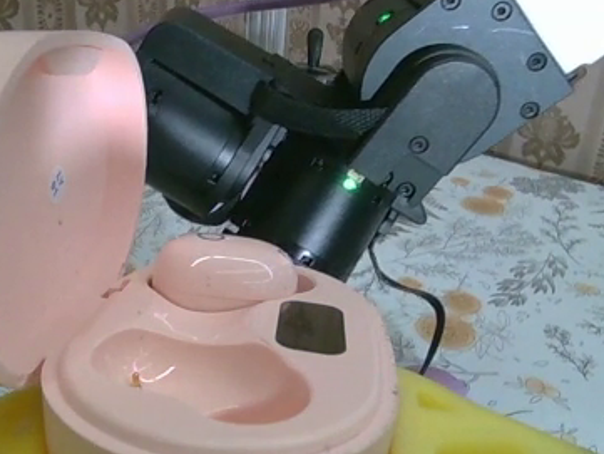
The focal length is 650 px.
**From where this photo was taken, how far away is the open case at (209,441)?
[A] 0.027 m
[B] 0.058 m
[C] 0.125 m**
[B] 0.058 m

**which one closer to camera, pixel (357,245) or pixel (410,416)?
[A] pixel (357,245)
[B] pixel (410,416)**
[B] pixel (410,416)

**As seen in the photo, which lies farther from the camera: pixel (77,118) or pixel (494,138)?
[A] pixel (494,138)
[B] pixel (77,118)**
[A] pixel (494,138)

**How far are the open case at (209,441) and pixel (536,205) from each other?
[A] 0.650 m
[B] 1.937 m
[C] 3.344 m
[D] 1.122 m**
[A] 0.650 m

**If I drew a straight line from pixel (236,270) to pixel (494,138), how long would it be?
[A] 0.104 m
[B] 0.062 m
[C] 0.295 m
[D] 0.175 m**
[D] 0.175 m

